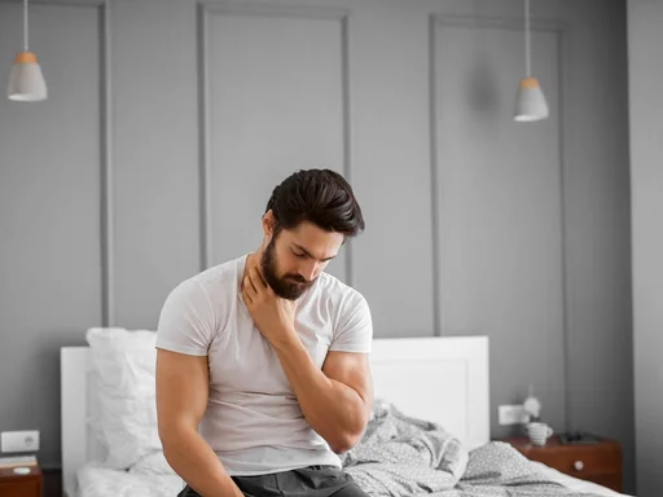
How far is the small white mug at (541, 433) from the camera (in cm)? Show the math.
Endpoints: (526, 432), (553, 432)
True size ≈ 11.6 cm
Size in pixels = 553 - 526 = 27 px
Focal length ≈ 940 px
Distance = focal length * true size / size in pixels = 940 * 11.6 / 27 = 403.9 cm
